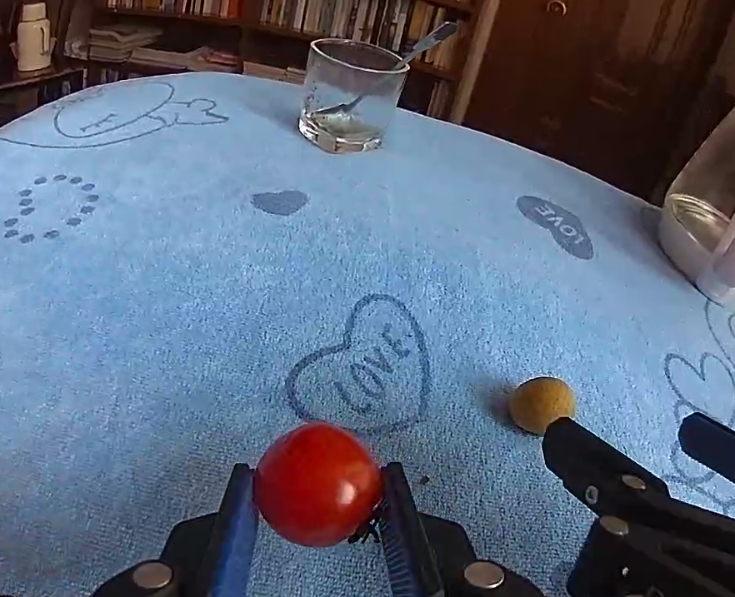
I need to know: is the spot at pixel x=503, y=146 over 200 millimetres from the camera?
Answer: yep
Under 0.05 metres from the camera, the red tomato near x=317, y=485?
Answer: nope
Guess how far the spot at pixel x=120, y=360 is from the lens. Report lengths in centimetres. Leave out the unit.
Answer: 18.1
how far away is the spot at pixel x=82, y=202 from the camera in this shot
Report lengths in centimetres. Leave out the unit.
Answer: 24.5
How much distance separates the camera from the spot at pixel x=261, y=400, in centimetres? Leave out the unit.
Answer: 18.7
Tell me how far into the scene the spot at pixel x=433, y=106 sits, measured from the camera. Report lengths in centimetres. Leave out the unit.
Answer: 178.3
